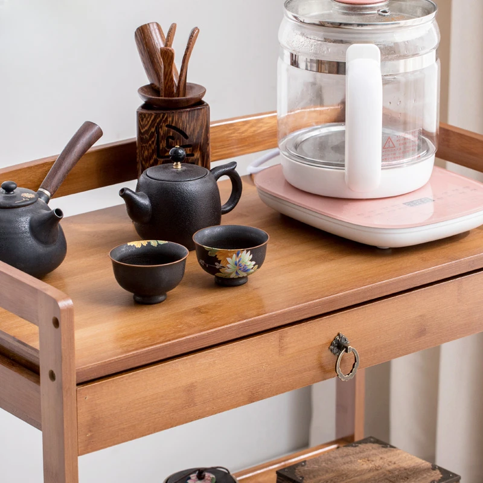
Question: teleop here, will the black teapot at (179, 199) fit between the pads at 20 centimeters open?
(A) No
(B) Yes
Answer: B

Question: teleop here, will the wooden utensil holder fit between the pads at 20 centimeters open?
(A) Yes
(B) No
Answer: A

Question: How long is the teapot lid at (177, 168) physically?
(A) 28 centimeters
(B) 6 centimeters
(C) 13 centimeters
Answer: B

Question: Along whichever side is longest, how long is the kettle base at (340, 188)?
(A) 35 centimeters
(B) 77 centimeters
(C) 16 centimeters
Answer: C

